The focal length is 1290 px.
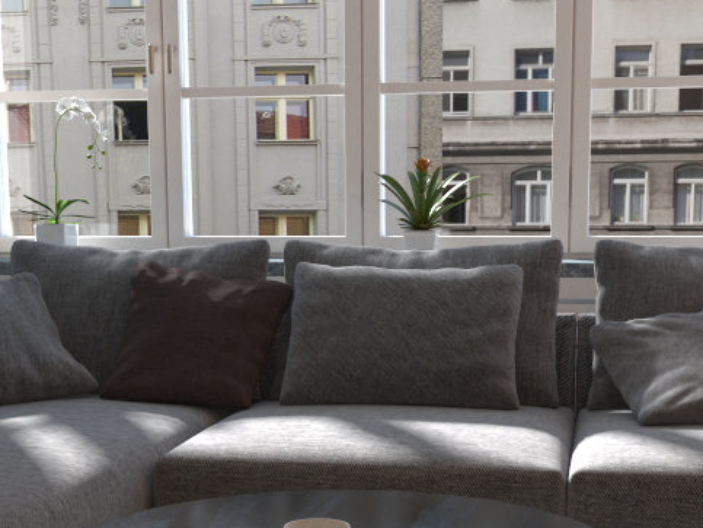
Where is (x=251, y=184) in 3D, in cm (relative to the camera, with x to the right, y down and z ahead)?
(-478, -374, 6236)

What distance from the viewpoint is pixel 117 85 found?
63824mm

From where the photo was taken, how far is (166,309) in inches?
146

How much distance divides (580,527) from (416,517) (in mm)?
263

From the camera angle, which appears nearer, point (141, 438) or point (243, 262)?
point (141, 438)

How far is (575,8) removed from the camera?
4236 mm

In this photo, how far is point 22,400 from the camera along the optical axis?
3.58 meters

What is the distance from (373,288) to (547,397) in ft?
1.88

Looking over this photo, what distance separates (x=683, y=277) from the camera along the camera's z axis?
357cm

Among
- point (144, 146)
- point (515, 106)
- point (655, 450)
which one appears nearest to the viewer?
point (655, 450)

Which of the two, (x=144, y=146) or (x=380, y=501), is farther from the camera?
(x=144, y=146)

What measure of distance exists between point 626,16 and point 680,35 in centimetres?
251

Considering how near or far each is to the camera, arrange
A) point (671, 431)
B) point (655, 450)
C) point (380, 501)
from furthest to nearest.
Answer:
point (671, 431) > point (655, 450) > point (380, 501)

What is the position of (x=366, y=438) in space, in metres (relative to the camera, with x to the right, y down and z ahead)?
(0.03, 0.41, 3.03)

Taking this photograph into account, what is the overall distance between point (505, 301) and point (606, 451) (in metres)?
0.73

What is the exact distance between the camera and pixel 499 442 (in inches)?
117

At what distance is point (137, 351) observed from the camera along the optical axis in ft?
12.0

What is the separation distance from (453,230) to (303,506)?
58544 mm

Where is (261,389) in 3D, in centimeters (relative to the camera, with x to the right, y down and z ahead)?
(-27, 38, 389)

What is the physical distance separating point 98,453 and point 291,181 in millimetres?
59126

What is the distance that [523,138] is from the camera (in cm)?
5930

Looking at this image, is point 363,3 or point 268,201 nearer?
point 363,3

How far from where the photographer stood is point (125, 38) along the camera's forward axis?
6359 centimetres
